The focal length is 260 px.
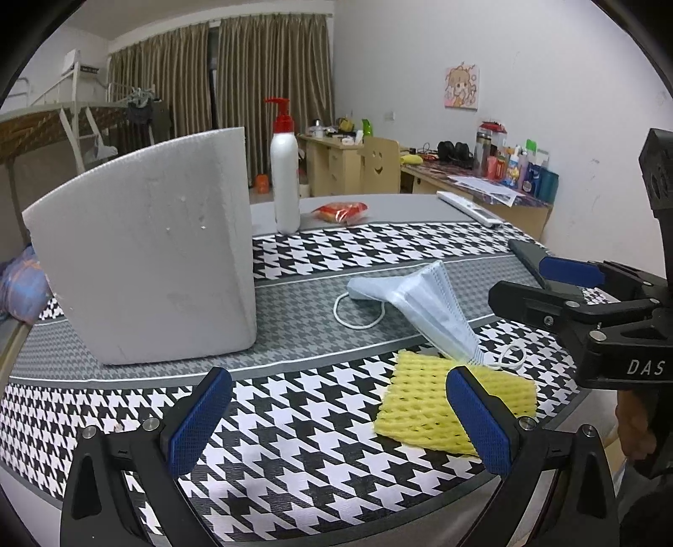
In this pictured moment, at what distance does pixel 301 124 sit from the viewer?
3.083m

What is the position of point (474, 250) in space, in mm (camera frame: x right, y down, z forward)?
(204, -64, 351)

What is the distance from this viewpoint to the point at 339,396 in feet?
0.552

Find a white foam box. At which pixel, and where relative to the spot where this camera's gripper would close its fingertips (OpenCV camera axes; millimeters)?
(143, 261), offset (-119, -54, -6)

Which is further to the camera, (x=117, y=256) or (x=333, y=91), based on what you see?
(x=333, y=91)

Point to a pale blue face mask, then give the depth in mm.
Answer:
[425,303], 167 mm

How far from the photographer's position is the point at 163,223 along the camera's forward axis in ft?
0.383

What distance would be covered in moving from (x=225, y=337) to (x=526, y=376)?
25.1 cm

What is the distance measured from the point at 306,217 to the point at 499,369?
359 millimetres

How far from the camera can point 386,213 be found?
0.451 metres

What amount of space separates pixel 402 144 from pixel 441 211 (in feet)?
5.677

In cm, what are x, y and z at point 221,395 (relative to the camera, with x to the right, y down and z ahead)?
(-5.0, 4.4, 9.6)

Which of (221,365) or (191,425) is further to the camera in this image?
(221,365)

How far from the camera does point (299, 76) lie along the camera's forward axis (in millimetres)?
2625

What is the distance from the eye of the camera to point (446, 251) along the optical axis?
0.343 meters

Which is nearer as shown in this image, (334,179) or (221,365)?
(221,365)

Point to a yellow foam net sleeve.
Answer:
[425, 404]

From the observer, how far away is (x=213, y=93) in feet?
7.978

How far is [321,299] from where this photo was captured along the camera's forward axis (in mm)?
252

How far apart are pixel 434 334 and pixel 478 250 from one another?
258 mm
